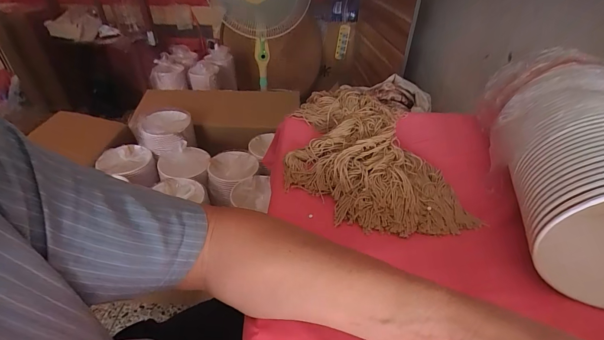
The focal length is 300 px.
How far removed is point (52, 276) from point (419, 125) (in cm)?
61.4

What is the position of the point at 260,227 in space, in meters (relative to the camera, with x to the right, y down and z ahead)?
(-0.043, 0.060, 0.314)

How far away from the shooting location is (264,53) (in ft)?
4.707

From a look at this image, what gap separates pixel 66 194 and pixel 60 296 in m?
0.071

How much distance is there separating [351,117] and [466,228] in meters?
0.242

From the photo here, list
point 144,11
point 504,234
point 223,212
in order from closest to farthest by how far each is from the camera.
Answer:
point 223,212, point 504,234, point 144,11

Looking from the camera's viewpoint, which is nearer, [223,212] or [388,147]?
[223,212]

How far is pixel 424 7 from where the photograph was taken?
4.352 ft

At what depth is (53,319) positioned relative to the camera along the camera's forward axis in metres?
0.205

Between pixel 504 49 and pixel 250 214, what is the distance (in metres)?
0.957

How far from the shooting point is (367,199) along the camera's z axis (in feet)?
1.343

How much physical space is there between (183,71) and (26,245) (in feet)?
5.670

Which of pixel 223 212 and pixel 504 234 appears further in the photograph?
pixel 504 234

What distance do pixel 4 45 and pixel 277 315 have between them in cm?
281.2

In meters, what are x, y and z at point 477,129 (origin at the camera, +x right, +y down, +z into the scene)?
(0.342, -0.080, 0.587)

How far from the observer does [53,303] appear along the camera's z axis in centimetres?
20.5

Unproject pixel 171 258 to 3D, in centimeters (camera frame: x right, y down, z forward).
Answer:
(-12.1, 8.2, 28.0)

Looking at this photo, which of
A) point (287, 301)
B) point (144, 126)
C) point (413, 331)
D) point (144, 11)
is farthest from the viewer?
point (144, 11)

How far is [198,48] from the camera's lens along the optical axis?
7.118 ft

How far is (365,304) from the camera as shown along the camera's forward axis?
0.773 ft

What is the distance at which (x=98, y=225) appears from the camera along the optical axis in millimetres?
232

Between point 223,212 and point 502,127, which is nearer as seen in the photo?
point 223,212

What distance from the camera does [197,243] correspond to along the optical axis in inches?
11.88
